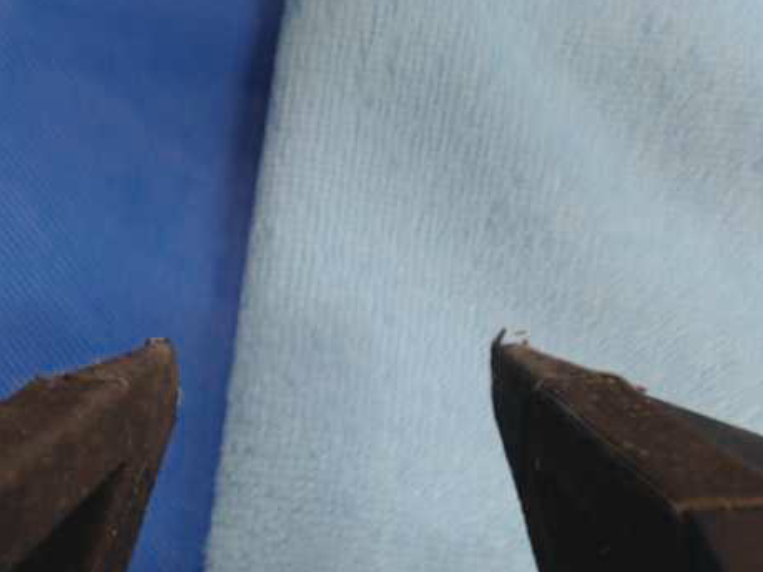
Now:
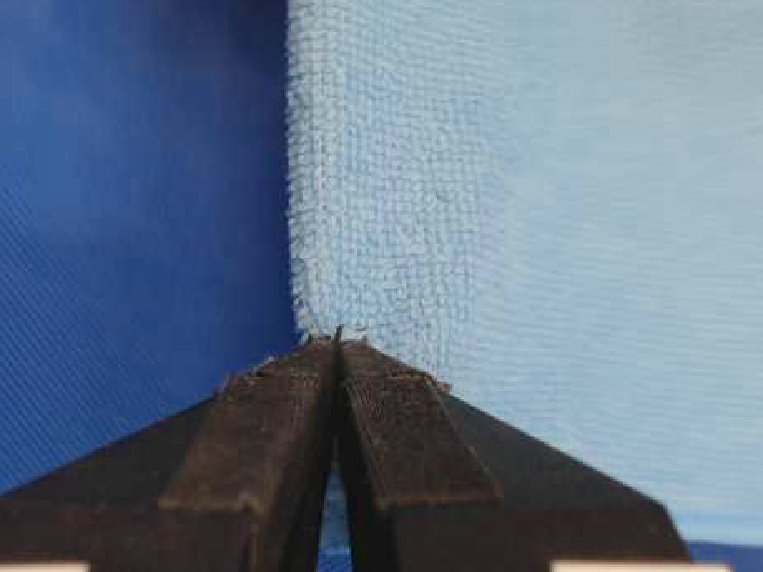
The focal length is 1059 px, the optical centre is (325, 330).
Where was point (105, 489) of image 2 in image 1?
on the gripper
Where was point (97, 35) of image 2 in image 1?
[29, 121]
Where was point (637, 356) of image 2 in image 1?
hidden
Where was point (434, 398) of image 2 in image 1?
on the gripper
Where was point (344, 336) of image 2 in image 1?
moved
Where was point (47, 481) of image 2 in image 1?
on the gripper
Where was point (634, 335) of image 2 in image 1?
hidden
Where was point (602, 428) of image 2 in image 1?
hidden
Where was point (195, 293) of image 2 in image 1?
hidden
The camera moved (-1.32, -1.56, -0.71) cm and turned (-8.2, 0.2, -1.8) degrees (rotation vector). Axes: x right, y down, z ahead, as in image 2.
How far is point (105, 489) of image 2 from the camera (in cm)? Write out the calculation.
Same point in image 1: it moves with the camera, so can't triangulate
Estimated depth: about 9.7 cm
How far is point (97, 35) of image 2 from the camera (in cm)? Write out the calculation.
Same point in image 1: (29, 121)
Lens distortion: small
Corrected for the turn = (29, 121) rotated by (8.2, -0.2, 1.8) degrees = (22, -52)
Parallax in y = -52 - 35 = -87 px
Pixels from centre = -52 - 330 = -382 px
Depth = (focal length * move down - pixels from centre * move ahead) / parallax = (1059 * (-1.56) - (-382) * (-0.71)) / (-87) = (-1652.04 - 271.22) / (-87) = -1923.26 / (-87) = 22.1 cm
